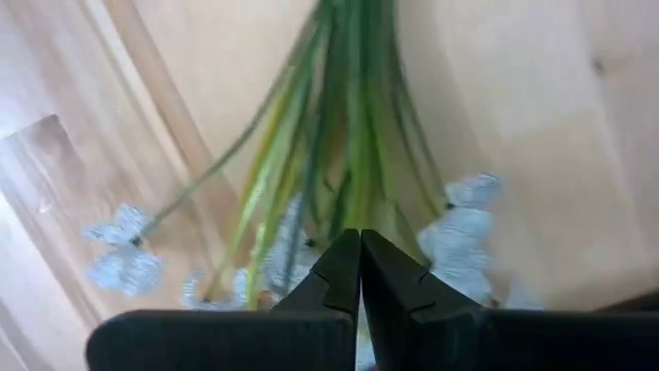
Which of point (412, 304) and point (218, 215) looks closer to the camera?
point (412, 304)

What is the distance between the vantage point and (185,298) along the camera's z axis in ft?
0.558

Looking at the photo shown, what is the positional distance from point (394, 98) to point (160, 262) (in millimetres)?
139

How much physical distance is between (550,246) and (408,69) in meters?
0.108

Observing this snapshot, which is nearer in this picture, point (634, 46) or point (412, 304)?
point (412, 304)

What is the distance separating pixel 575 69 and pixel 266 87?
5.30 inches

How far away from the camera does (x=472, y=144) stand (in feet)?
0.494

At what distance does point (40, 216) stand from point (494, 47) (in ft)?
0.749

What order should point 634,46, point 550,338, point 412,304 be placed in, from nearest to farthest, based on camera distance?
point 550,338
point 412,304
point 634,46

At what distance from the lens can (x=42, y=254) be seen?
16.8cm

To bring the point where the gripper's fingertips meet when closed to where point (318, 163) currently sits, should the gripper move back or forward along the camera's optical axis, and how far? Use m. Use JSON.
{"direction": "forward", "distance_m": 0.043}

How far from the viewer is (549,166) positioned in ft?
0.497

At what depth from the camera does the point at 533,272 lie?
162 mm

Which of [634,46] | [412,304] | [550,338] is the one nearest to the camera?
[550,338]

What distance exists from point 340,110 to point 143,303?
140 mm

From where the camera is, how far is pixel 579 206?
15.5 centimetres

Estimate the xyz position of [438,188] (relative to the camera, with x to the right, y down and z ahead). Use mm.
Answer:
(49, 0, 155)

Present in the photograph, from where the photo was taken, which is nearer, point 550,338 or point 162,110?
point 550,338

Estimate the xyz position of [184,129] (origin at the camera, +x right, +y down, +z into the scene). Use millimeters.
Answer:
(-68, -27, 153)

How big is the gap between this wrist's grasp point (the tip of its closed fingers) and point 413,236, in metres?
0.058

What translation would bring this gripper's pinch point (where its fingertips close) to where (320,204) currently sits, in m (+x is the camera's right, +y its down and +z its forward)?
(-0.015, -0.011, 0.047)

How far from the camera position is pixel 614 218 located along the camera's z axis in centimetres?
15.5

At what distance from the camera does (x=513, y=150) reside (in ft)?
0.494

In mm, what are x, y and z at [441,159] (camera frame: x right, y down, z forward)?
(50, -13, 152)

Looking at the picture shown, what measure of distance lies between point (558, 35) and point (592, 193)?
73mm

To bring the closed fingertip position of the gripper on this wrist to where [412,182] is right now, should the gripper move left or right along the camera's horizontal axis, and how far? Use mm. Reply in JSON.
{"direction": "right", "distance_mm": 27}

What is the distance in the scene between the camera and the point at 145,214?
0.162 meters
